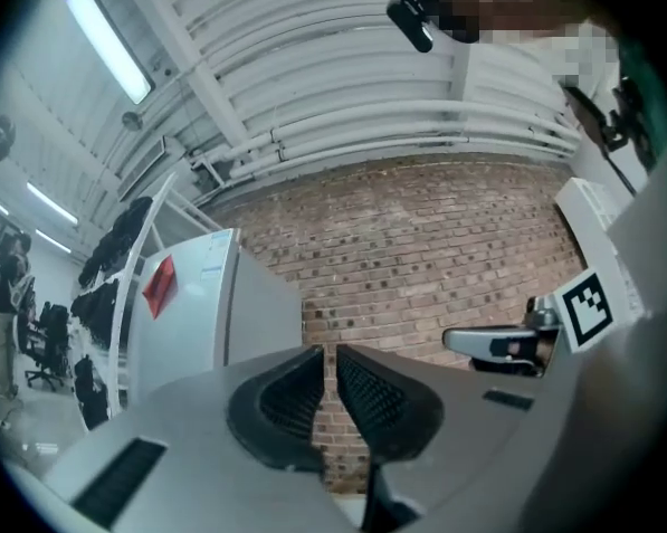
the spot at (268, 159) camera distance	113.7 centimetres
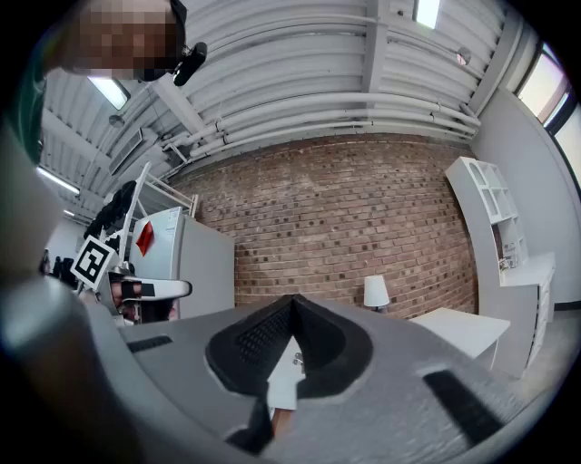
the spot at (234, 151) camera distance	149.3 centimetres
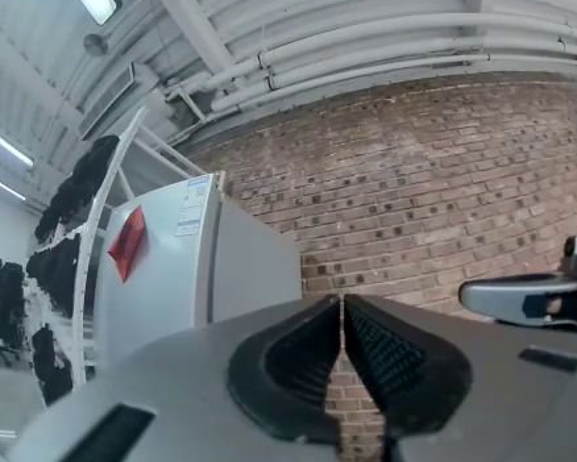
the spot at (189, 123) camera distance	152.7 centimetres
